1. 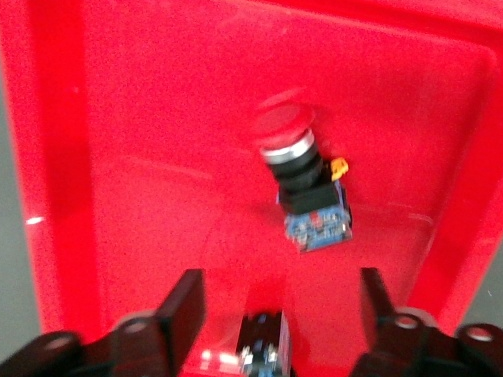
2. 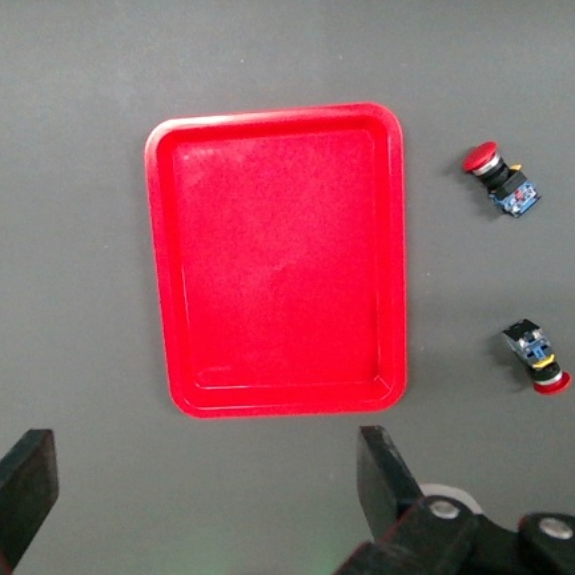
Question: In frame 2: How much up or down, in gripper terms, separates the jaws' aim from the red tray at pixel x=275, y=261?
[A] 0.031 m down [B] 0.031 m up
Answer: B

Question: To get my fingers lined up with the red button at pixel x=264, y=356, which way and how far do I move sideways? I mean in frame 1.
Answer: 0.018 m left

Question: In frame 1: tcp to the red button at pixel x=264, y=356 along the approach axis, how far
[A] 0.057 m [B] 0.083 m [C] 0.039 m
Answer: B

